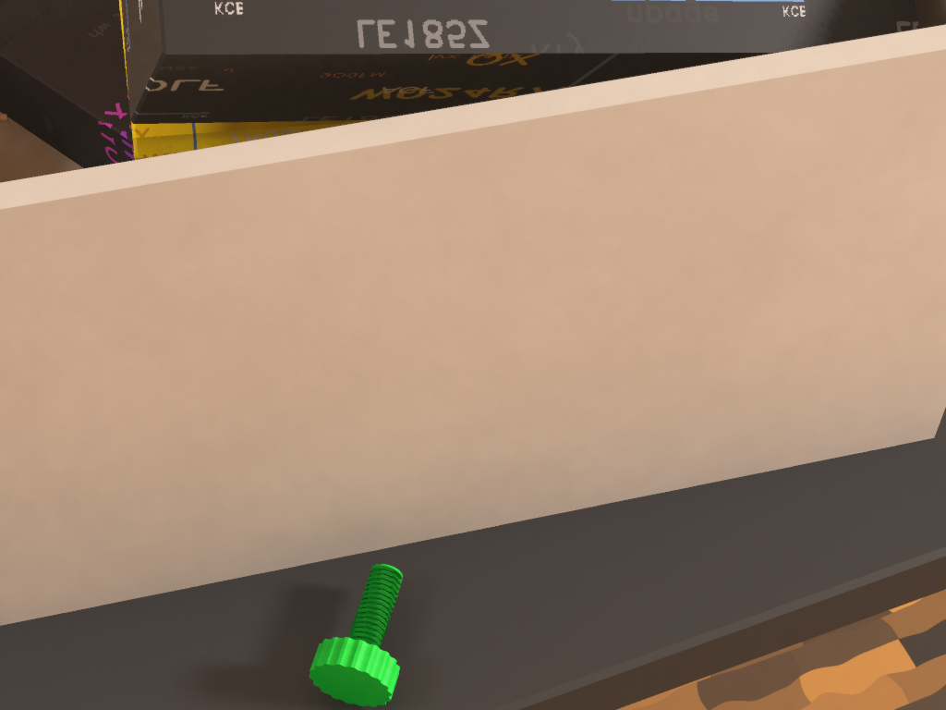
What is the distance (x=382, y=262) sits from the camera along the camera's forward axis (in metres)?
0.396

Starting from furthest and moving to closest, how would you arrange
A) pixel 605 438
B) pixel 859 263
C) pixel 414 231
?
pixel 605 438
pixel 859 263
pixel 414 231

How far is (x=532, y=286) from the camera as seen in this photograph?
41.6 centimetres

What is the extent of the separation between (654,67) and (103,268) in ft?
0.486

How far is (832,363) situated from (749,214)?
8.0 cm

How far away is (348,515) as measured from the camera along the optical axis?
480 mm

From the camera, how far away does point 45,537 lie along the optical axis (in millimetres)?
454

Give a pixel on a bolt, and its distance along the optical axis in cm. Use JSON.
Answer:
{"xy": [360, 653], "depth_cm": 45.2}

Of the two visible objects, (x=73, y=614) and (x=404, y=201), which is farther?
(x=73, y=614)

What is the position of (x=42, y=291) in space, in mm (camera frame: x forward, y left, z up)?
(377, 99, 15)

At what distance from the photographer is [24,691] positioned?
47.1 cm

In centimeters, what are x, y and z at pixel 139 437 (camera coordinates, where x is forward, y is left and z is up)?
(42.9, 8.7, -2.2)

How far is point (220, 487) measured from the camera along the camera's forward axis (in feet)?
1.491

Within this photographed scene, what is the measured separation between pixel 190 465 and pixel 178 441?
1.2 cm

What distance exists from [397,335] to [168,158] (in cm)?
8.3

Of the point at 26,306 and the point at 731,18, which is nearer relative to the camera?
the point at 26,306

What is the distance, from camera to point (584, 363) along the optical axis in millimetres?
447

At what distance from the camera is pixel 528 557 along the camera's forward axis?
0.496m
